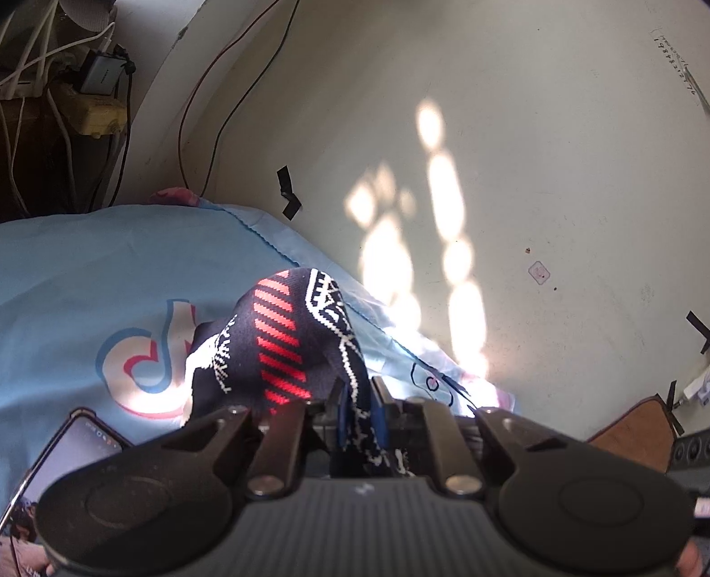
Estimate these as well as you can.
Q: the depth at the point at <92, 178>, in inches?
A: Depth: 13.3 in.
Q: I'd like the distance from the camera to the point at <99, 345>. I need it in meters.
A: 0.162 m.
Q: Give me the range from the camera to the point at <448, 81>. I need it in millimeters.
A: About 388 mm from the camera.
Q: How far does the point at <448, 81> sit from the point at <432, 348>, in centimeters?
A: Close to 39.0 cm.
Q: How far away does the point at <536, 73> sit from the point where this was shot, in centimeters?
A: 35.2 cm.
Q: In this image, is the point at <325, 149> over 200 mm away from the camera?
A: yes
